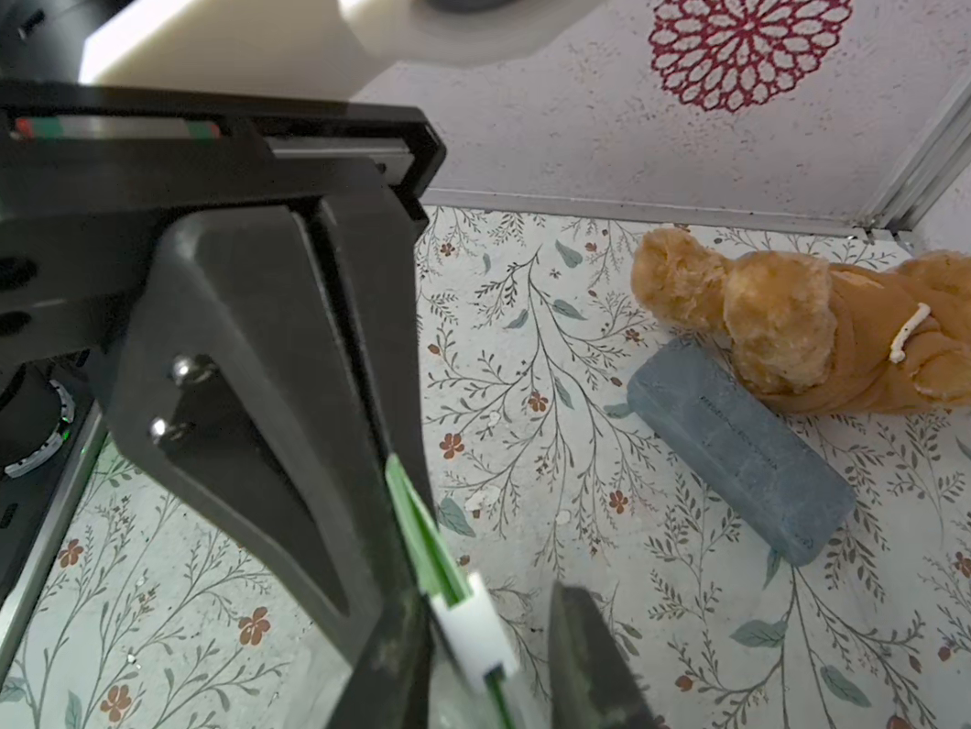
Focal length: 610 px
How deep is the grey block relative to the fingertips, in the gripper's pointing direction? Roughly is fine.
28 centimetres forward.
How far does the arm still need to advance before the fingertips are even with the brown teddy bear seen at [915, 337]? Roughly is fine.
30 centimetres more.
Could you work out how far sideways the hand must move to line up with the brown teddy bear? Roughly is fine.
Best guess: 29 centimetres right.
Which side of the fingers is the grey block on, and how far over? Roughly is fine.
That's 18 centimetres right.
